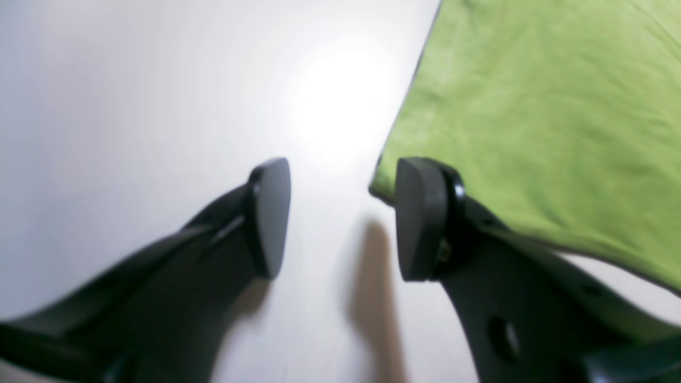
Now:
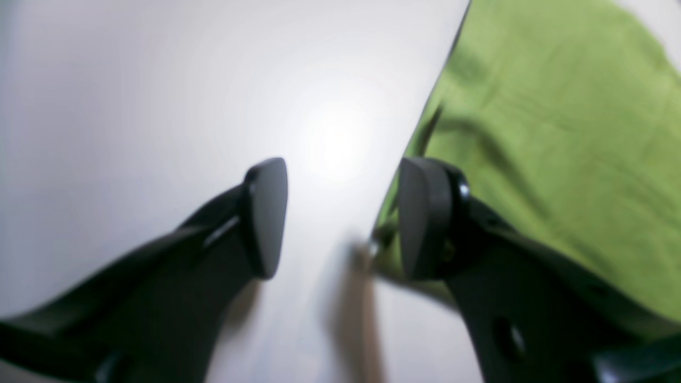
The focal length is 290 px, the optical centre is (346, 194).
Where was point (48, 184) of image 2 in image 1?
[75, 55]
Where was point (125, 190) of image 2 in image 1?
[153, 61]
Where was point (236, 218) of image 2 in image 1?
on the gripper
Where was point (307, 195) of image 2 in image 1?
[337, 69]
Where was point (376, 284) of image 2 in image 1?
hidden
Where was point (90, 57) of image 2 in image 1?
out of view
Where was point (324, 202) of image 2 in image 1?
[355, 76]
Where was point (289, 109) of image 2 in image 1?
out of view
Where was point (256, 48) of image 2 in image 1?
out of view
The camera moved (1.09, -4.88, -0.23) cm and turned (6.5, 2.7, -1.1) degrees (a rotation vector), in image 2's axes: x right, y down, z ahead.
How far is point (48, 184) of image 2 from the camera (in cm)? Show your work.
Match in image 1: (75, 55)
Lens distortion: small
Corrected for the turn = (75, 55) rotated by (-6.5, -2.7, 1.1) degrees = (65, 83)
Disparity in y = 83 - 184 = -101 px
Pixels from centre = 83 - 194 = -111 px
Depth = (focal length × move down - pixels from centre × move ahead) / disparity = (290 × (-4.88) - (-111) × (-0.23)) / (-101) = (-1415.2 - 25.53) / (-101) = -1440.73 / (-101) = 14.3 cm
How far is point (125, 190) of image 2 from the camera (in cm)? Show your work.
Match in image 1: (153, 61)
Lens distortion: small
Corrected for the turn = (153, 61) rotated by (-6.5, -2.7, 1.1) degrees = (144, 92)
Disparity in y = 92 - 190 = -98 px
Pixels from centre = 92 - 194 = -102 px
Depth = (focal length × move down - pixels from centre × move ahead) / disparity = (290 × (-4.88) - (-102) × (-0.23)) / (-98) = (-1415.2 - 23.46) / (-98) = -1438.66 / (-98) = 14.7 cm
